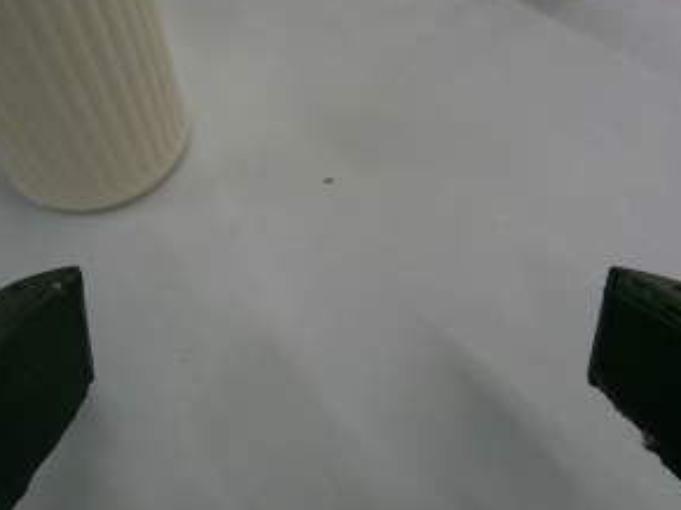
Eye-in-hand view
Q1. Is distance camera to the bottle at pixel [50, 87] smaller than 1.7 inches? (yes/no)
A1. No

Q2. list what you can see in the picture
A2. ribbed cream container, pale surface, dark speck, two dark gripper fingers

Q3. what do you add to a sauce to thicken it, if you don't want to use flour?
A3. a cornstarch slurry

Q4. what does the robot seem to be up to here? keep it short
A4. maybe reaching toward something on the table

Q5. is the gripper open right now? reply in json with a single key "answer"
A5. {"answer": "yes"}

